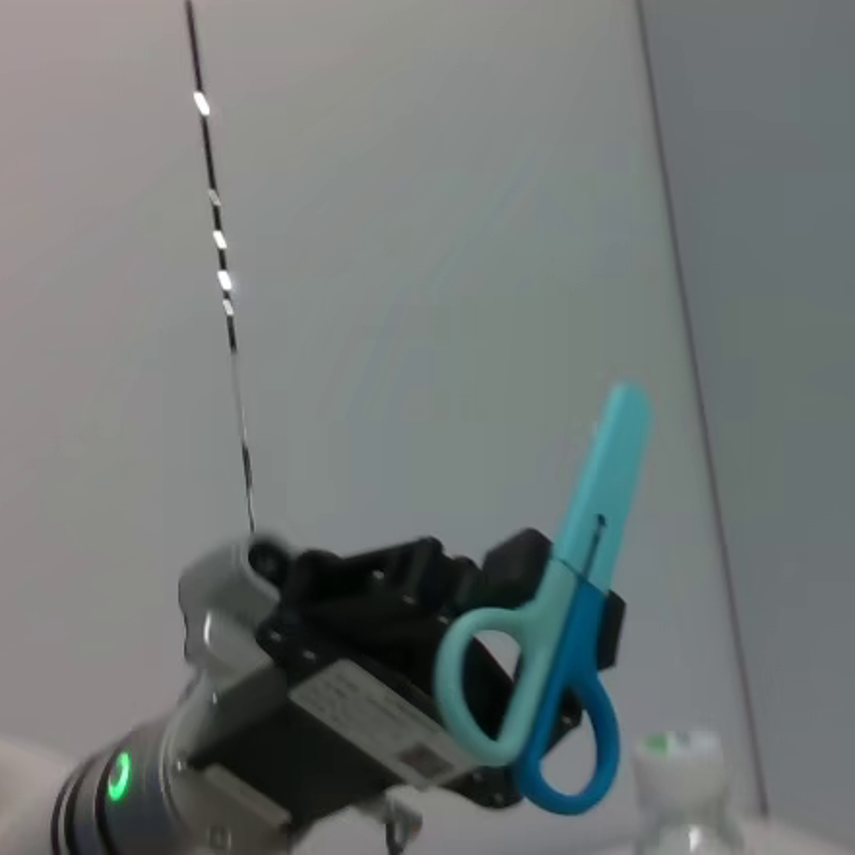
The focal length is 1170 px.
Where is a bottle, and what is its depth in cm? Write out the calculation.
Pixel: (679, 766)
Edge pixels: (639, 794), (728, 792)
Size in pixels = sqrt((728 - 639)**2 + (794 - 792)**2) = 89 px
Real size ~ 3.1 cm
Distance from the camera = focal length * real size / size in pixels = 1170 * 3.1 / 89 = 40.8 cm
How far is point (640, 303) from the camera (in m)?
0.929
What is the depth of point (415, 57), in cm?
90.0
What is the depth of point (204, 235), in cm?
83.8
